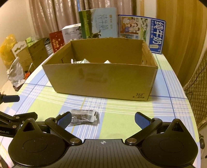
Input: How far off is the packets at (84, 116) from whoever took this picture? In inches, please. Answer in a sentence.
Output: Seen from the camera, the packets at (84, 116) lies at a depth of 9.6 in.
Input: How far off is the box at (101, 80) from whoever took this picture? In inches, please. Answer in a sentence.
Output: Seen from the camera, the box at (101, 80) lies at a depth of 10.1 in.
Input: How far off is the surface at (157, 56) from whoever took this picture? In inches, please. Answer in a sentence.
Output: Seen from the camera, the surface at (157, 56) lies at a depth of 19.6 in.
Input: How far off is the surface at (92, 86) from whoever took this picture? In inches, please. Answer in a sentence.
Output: Seen from the camera, the surface at (92, 86) lies at a depth of 11.1 in.
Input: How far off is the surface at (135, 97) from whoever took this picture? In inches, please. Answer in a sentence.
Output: Seen from the camera, the surface at (135, 97) lies at a depth of 11.1 in.
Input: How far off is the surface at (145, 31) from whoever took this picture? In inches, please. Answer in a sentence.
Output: Seen from the camera, the surface at (145, 31) lies at a depth of 17.7 in.
